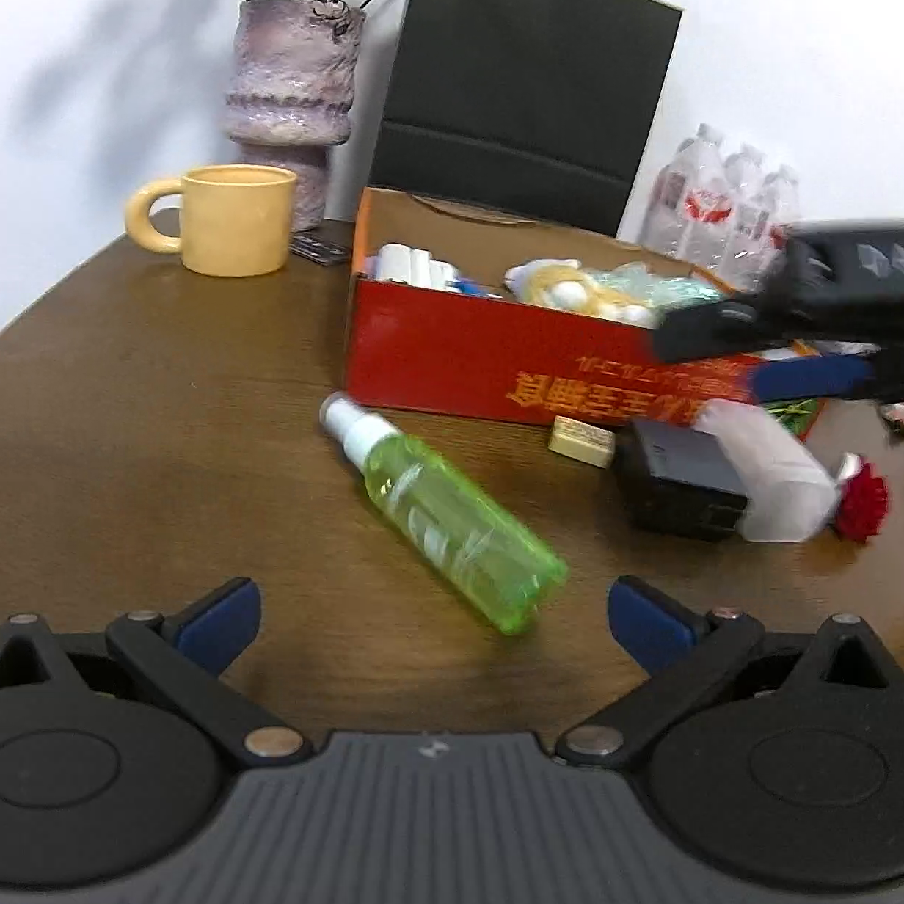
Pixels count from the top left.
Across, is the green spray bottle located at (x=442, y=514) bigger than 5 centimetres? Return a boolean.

False

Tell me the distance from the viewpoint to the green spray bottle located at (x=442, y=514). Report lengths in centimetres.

Around 19.5 centimetres.

